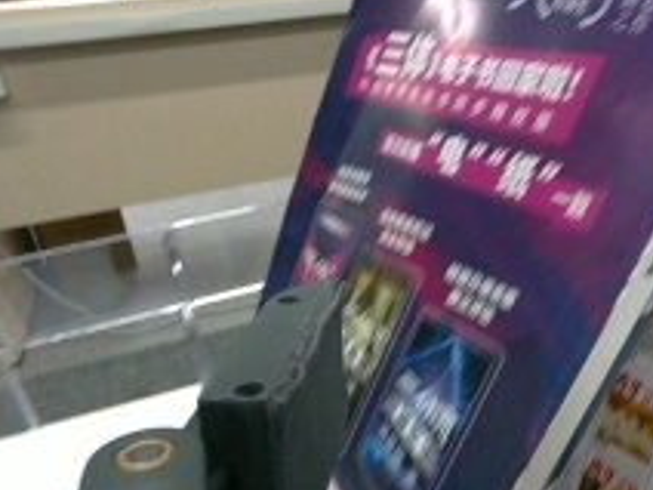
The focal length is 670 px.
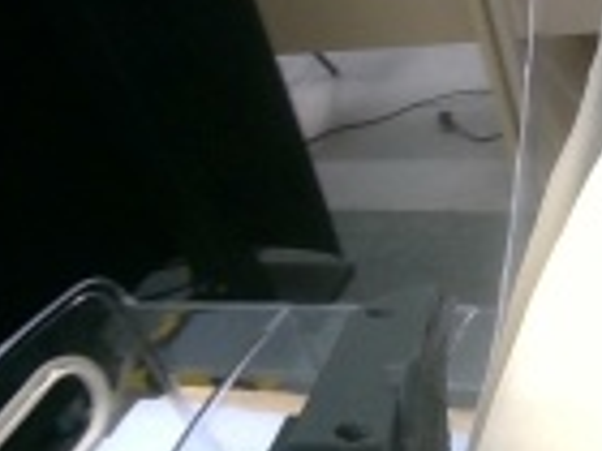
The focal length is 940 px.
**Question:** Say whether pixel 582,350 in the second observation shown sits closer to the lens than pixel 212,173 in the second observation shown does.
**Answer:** Yes.

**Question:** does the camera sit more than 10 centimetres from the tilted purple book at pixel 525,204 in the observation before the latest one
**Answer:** Yes.

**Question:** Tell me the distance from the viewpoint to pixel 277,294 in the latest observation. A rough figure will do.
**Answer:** About 173 centimetres.

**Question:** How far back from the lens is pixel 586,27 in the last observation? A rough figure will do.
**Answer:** About 154 centimetres.

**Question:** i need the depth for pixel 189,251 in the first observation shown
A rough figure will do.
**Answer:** About 31 centimetres.

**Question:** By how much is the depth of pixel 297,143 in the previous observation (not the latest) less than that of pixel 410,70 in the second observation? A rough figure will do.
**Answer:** 87 centimetres.

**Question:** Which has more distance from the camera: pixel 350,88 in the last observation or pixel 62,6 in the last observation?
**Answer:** Pixel 350,88 in the last observation.

